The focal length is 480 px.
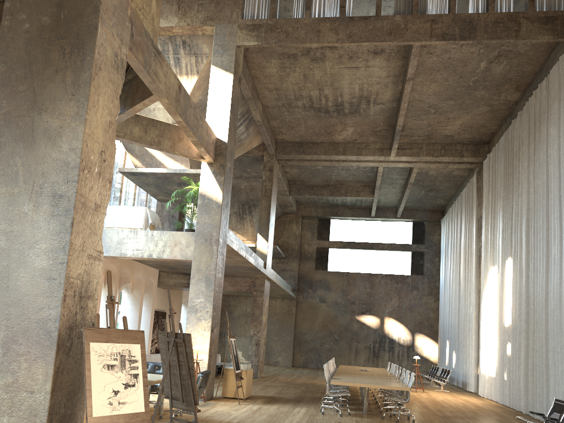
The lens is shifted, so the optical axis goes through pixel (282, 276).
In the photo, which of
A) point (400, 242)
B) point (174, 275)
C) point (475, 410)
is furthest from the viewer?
point (400, 242)

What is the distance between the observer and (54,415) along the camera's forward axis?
14.6 feet

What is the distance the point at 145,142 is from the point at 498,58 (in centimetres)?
948

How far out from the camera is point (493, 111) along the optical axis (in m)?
15.7

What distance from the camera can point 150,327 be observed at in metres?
18.2

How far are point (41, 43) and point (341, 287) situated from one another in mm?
23781

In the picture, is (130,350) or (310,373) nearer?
(130,350)

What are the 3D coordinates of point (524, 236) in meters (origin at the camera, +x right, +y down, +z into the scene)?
(6.65, -1.12, 13.27)

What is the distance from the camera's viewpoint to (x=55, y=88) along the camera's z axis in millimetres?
4818

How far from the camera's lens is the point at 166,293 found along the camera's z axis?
67.5 ft

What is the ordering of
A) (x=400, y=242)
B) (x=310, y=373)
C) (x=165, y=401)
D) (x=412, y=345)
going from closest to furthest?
(x=165, y=401)
(x=310, y=373)
(x=412, y=345)
(x=400, y=242)

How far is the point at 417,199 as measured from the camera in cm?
2566

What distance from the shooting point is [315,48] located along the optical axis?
13.1 meters

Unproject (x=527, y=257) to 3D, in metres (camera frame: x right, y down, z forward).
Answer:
(6.59, -0.52, 12.96)

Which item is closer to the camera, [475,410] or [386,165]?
[475,410]

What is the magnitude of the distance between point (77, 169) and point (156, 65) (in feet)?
14.5

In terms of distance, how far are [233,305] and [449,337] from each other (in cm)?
1202

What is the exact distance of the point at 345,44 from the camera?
11852mm

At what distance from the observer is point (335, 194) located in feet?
79.9

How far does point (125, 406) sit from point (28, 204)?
2.16 m

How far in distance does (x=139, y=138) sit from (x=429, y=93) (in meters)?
9.11

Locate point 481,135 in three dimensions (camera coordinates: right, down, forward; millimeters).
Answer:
(7225, -5124, 17565)

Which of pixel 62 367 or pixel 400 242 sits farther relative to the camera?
pixel 400 242
